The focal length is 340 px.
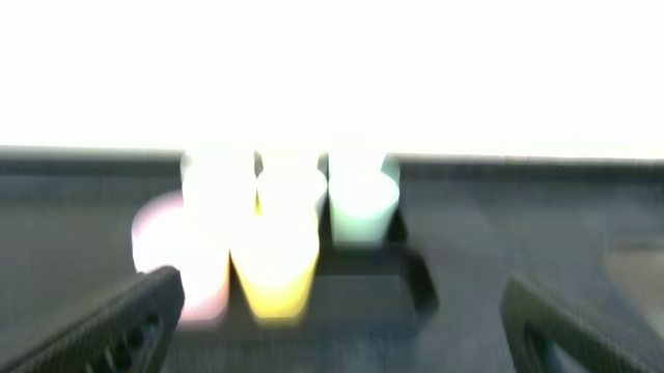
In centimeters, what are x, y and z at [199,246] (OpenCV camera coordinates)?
(-10.4, 4.9, 27.9)

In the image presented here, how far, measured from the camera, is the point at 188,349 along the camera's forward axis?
28.8 cm

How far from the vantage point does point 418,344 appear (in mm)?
307

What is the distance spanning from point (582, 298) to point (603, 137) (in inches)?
12.35

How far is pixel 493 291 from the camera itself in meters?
0.360

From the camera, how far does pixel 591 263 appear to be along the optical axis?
40.3 cm

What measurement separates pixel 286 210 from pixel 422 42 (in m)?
0.279

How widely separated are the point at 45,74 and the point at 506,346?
2.007 feet

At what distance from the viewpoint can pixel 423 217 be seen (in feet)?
1.472

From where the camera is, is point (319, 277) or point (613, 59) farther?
point (613, 59)

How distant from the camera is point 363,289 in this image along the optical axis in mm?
348

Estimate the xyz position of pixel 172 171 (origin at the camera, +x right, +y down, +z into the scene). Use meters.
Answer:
(-0.223, -0.024, 0.493)

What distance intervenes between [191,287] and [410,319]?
0.667ft

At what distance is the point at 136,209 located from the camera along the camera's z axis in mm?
425

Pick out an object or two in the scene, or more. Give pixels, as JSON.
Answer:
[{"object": "cups", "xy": [276, 258]}]

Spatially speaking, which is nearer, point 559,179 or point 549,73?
point 549,73

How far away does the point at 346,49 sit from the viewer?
427 mm

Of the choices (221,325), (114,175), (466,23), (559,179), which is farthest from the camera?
(559,179)
